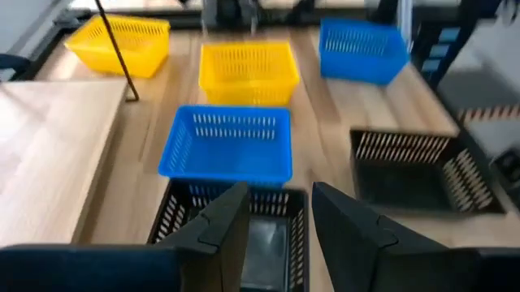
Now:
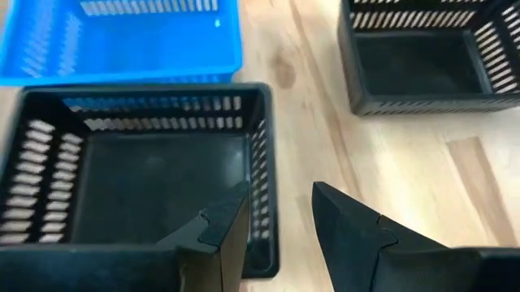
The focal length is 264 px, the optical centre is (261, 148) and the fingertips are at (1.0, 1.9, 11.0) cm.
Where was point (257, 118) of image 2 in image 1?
[297, 209]
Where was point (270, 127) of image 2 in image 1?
[306, 214]
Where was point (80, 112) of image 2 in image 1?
[194, 194]
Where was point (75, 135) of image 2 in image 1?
[183, 207]
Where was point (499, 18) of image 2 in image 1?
[456, 158]
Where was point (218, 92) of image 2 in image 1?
[276, 191]
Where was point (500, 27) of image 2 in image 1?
[457, 164]
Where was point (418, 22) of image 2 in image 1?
[402, 157]
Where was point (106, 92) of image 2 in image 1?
[210, 184]
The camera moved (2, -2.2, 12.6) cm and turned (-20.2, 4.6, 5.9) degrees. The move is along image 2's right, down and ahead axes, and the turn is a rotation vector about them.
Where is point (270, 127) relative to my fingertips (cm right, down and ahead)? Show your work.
Same point in image 1: (306, 214)
Lens distortion: small
Without the rotation = (306, 214) rotated by (20.2, -4.6, -5.9) degrees = (285, 116)
Disparity in x = 285 - 270 = 15 px
Pixels from centre = 285 - 261 = 24 px
Depth = (focal length * move right - pixels from centre * move ahead) / disparity = (264 * 2 - 24 * 12.6) / 15 = (528 - 302.4) / 15 = 225.6 / 15 = 15.0 cm
Right of the camera = (x - centre x) * depth / focal length = (270 - 261) * 15.0 / 264 = 0.5 cm
Down from the camera = (y - centre y) * depth / focal length = (127 - 148) * 15.0 / 264 = -1.2 cm
From the fingertips = (right, down, depth) - fingertips = (0.5, -1.2, 15.0) - (1.0, 1.9, 11.0) = (-0.5, -3.1, 4.0) cm
Between the fingers? no
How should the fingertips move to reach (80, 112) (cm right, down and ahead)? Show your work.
Same point in image 1: (194, 194)
Lens distortion: small
Without the rotation = (194, 194) rotated by (20.2, -4.6, -5.9) degrees = (171, 108)
Disparity in x = 171 - 80 = 91 px
Pixels from centre = 171 - 261 = -90 px
Depth = (focal length * move right - pixels from centre * move ahead) / disparity = (264 * 2 - (-90) * 12.6) / 91 = (528 - (-1134)) / 91 = 1662 / 91 = 18.3 cm
Right of the camera ≈ -12.7 cm
Down from the camera ≈ -2.6 cm
From the fingertips = (right, down, depth) - fingertips = (-12.7, -2.6, 18.3) - (1.0, 1.9, 11.0) = (-13.7, -4.5, 7.3) cm
Between the fingers? no
